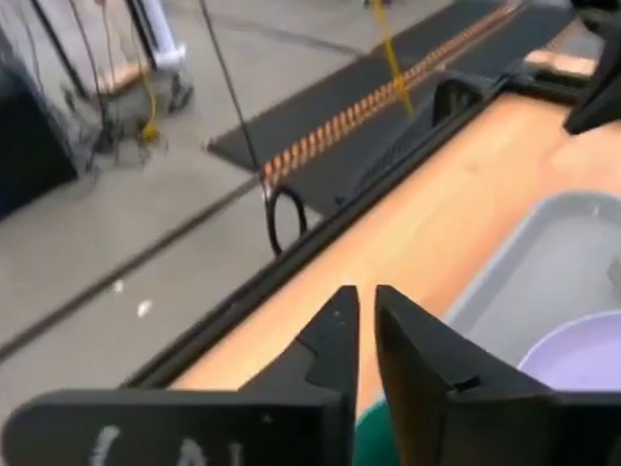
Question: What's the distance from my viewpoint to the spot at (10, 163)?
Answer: around 1826 mm

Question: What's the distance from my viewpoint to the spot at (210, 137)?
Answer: around 2203 mm

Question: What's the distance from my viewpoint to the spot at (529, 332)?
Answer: around 341 mm

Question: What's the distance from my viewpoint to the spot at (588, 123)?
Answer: around 312 mm

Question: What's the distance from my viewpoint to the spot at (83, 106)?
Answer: around 2512 mm

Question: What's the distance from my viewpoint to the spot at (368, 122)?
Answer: around 2079 mm

